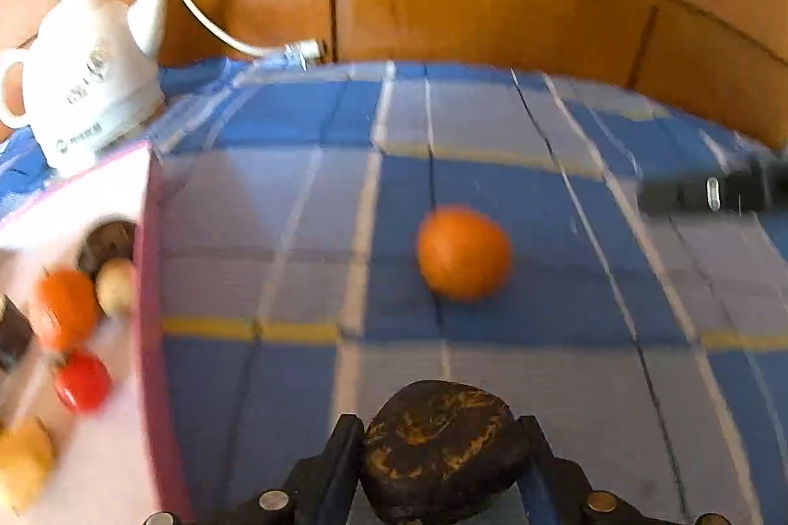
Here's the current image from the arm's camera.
- What gripper opening do I need for the loose tangerine?
A: 1.3 cm
B: 4.1 cm
C: 2.3 cm
- B
- What's the 3D distance the pink-rimmed tray seen at column 146, row 284 to the blue checked tablecloth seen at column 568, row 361?
A: 9.0 cm
B: 19.0 cm
- B
